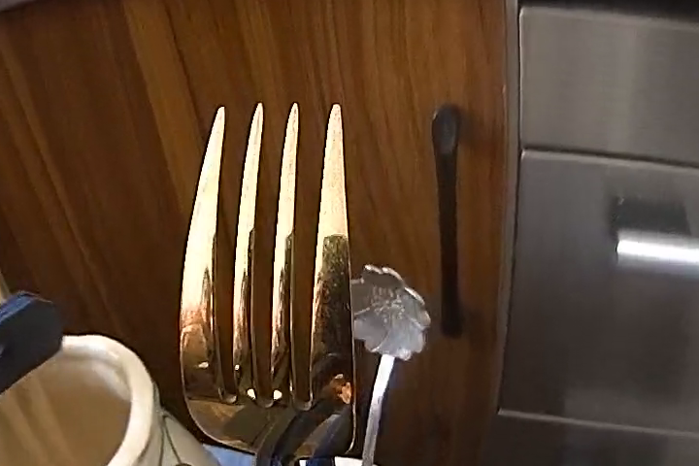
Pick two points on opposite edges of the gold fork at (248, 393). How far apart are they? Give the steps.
Physical size ≈ 3.5 cm
Edge pixels: (185, 397), (353, 388)
Size in the image = sqrt((353 - 185)^2 + (397 - 388)^2) = 168 px
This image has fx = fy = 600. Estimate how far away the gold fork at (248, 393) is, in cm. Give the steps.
Depth = focal length * physical size / size in the image = 600 * 3.5 / 168 = 12.5 cm
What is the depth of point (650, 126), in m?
0.254
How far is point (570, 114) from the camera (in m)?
0.268
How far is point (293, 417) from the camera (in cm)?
12.0
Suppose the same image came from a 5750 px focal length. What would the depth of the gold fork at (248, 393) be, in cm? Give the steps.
Depth = focal length * physical size / size in the image = 5750 * 3.5 / 168 = 119.8 cm
